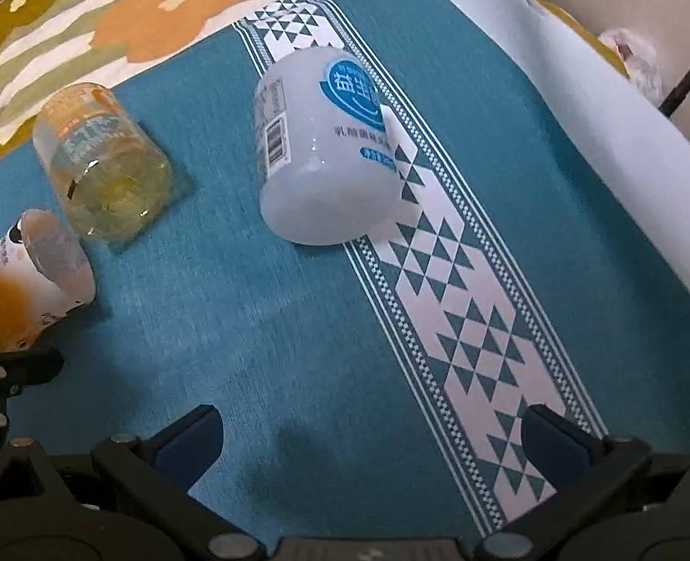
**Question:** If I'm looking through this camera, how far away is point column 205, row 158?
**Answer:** Roughly 25.0cm

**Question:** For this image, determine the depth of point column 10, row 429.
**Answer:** Roughly 20.3cm

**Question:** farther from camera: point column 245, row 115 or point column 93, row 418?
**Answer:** Point column 245, row 115

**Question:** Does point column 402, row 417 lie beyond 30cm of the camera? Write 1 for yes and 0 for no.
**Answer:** 0

